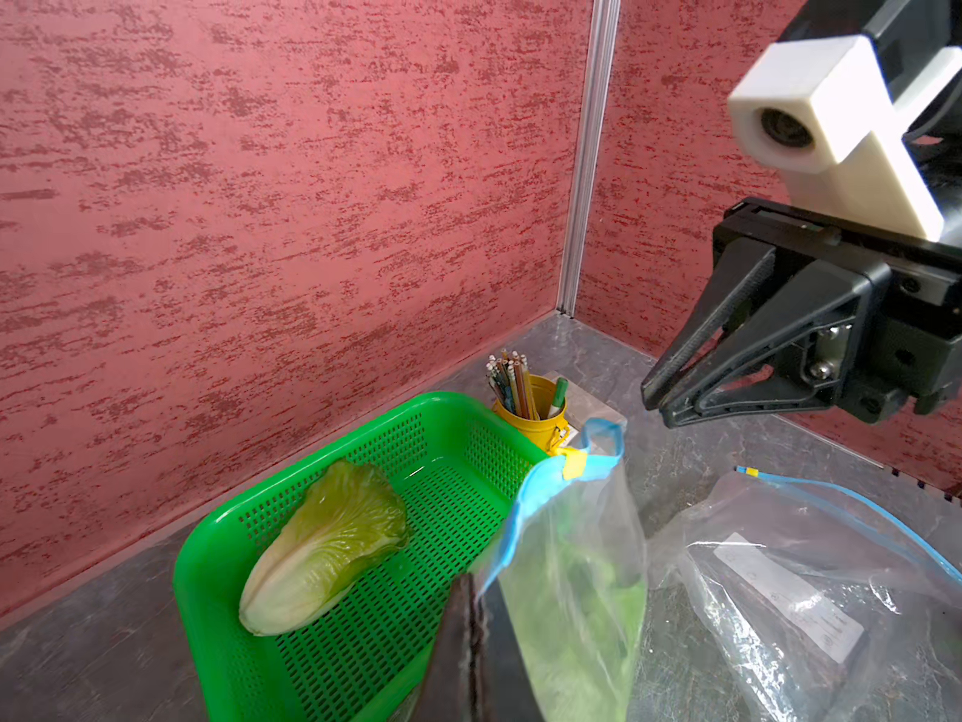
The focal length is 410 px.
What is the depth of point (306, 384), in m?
0.612
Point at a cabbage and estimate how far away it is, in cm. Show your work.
Location: (347, 526)
Opposite edges: (289, 521), (348, 591)
Apparent size = √((348 − 289)² + (591 − 521)²) = 92 px
Physical size ≈ 9.3 cm
Depth = focal length × physical size / apparent size = 410 × 9.3 / 92 = 41.4 cm
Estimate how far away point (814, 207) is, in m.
0.180
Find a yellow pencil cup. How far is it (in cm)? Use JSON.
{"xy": [546, 433], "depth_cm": 53.3}
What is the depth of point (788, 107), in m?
0.127
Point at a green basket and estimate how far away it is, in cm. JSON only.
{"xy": [335, 673], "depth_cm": 40.0}
